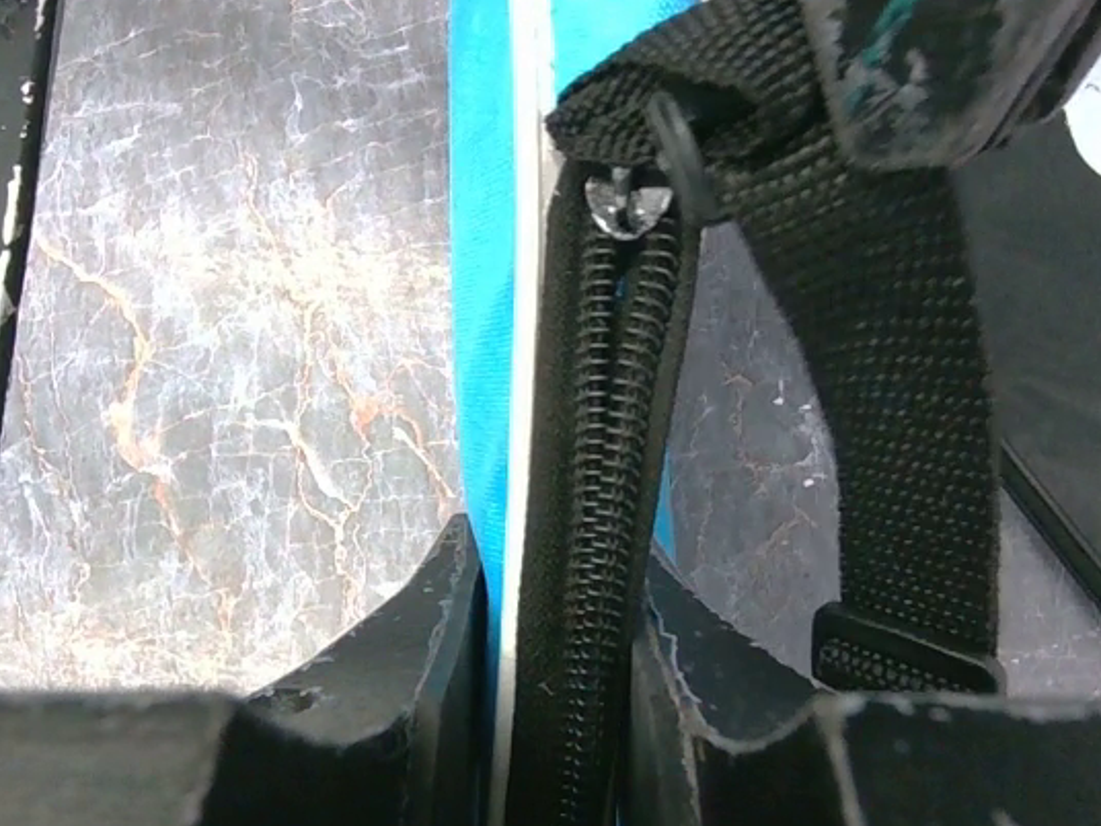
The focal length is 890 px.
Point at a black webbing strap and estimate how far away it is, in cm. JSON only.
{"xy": [853, 235], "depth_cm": 8.1}
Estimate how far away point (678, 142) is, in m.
0.083
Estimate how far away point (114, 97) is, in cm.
33.8
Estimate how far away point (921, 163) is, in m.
0.074
